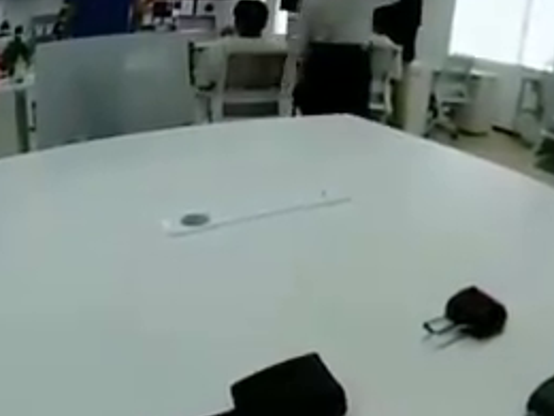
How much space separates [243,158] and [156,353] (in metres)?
0.574

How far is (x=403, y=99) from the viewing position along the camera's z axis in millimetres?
3739

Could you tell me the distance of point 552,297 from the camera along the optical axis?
43.0 centimetres

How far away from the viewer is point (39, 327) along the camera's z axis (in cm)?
39.5

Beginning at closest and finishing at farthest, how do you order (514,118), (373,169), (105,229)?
(105,229)
(373,169)
(514,118)

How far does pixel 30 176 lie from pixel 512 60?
16.808 ft

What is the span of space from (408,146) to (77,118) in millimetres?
873

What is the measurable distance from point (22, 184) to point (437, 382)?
2.599ft

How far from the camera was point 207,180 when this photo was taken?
0.782 meters

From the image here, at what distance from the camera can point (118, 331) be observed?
1.302 feet

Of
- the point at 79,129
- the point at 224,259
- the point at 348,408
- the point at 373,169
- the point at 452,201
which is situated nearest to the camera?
the point at 348,408

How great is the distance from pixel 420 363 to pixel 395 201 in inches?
15.00

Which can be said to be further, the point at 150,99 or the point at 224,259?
the point at 150,99

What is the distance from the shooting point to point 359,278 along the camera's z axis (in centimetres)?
48.4

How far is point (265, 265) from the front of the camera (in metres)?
0.511

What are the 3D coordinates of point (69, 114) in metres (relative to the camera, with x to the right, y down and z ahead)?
(-0.576, -0.250, 1.119)

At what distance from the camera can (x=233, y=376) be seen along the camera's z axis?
1.139ft

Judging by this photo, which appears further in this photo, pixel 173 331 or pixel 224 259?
pixel 224 259

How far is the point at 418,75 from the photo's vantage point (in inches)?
145.35

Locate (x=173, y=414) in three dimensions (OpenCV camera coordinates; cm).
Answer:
(-8.4, 14.9, 30.7)

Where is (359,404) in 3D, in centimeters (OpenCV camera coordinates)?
(5.7, 14.8, 31.4)

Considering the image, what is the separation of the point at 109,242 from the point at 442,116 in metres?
4.564
